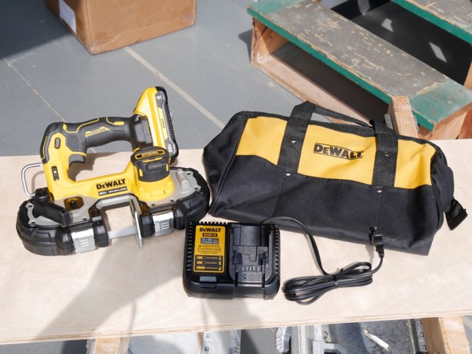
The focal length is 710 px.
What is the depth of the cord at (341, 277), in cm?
123.1
